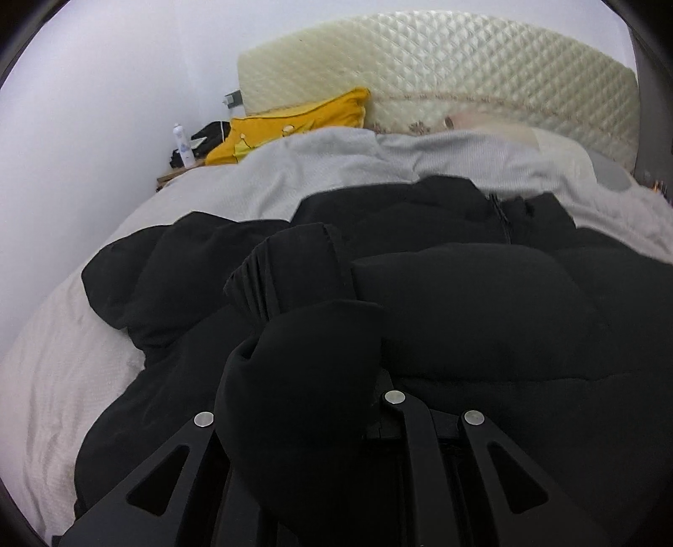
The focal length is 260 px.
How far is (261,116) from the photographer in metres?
0.874

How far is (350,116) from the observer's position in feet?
2.363

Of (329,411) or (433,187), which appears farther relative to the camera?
(433,187)

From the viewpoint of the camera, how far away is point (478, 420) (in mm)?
65

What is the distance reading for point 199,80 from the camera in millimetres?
995

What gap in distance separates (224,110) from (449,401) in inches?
61.49

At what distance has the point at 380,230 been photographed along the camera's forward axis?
24.2 cm

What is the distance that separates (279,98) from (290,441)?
3.830 feet

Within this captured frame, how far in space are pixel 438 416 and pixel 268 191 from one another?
441 millimetres

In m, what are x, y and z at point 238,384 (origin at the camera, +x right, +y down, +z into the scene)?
(-0.029, 0.031, 0.069)

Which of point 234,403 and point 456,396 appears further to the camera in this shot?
point 456,396

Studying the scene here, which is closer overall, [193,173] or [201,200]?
[201,200]

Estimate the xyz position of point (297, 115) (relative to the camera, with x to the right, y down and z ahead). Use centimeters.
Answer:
(-13.7, -59.6, 79.1)

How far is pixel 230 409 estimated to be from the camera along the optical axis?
2.53 inches

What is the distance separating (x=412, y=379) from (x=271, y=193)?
403mm

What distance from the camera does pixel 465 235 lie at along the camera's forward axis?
23.0 cm

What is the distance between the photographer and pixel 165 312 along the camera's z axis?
203mm

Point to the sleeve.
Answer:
(303, 358)
